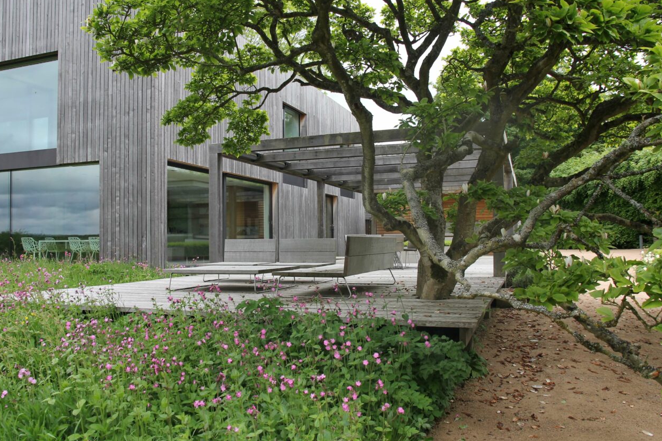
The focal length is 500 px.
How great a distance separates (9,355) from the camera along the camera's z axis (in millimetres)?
3253

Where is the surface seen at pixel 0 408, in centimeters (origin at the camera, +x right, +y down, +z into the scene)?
(-171, 97, 253)

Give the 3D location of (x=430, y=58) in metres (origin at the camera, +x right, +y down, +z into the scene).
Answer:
(0.97, -1.59, 4.95)

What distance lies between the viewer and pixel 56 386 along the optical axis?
2890 mm

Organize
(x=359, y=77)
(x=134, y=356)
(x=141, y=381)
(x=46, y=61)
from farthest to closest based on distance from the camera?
1. (x=46, y=61)
2. (x=359, y=77)
3. (x=134, y=356)
4. (x=141, y=381)

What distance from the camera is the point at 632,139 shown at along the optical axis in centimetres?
210

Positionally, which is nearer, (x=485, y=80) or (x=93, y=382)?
(x=93, y=382)

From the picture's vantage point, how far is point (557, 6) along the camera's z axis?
2405 millimetres

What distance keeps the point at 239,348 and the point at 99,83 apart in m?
9.27

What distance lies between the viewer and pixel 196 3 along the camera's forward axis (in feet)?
13.8

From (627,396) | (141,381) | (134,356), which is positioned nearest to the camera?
(141,381)

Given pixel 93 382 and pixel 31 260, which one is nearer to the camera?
pixel 93 382

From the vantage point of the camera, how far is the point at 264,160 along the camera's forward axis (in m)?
8.27

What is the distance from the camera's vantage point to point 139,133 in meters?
10.1

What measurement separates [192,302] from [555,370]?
3.34 m

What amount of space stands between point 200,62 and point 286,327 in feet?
9.87

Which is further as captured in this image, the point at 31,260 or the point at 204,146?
the point at 204,146

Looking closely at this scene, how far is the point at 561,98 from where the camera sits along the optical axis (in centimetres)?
596

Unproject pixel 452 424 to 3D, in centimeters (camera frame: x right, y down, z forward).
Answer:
(80, 135, 337)

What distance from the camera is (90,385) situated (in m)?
2.54

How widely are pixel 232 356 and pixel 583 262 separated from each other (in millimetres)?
1893

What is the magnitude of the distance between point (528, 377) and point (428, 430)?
1.66 meters

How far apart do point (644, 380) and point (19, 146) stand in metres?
12.5
